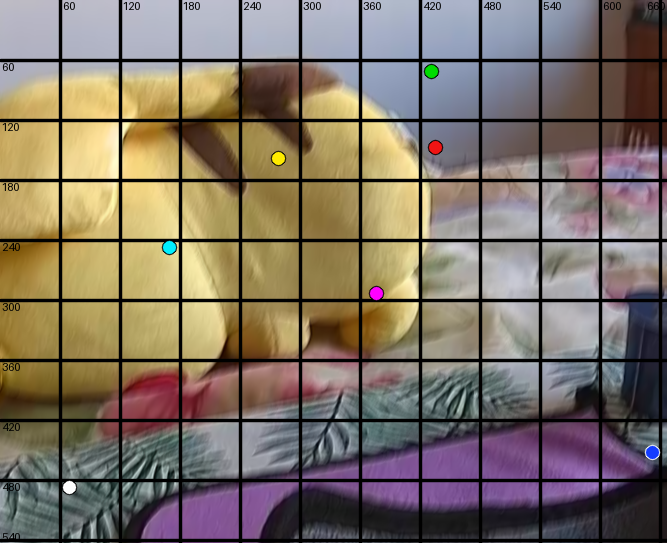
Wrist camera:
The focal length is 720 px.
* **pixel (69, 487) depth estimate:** 35.2 cm.
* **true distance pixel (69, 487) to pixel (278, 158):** 26.8 cm.
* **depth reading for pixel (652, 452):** 37.9 cm.
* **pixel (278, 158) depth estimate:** 50.7 cm.
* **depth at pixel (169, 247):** 47.3 cm.
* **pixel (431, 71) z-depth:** 159.9 cm.
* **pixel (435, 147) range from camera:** 166.8 cm.
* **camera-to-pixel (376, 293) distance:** 54.3 cm.
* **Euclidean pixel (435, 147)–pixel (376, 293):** 118.5 cm.
